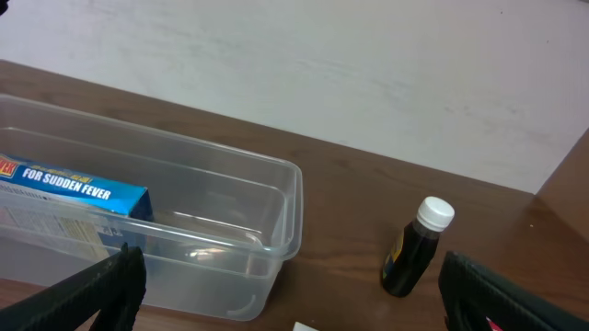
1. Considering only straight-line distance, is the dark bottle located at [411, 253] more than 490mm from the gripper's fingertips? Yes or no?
no
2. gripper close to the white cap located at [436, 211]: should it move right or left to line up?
right
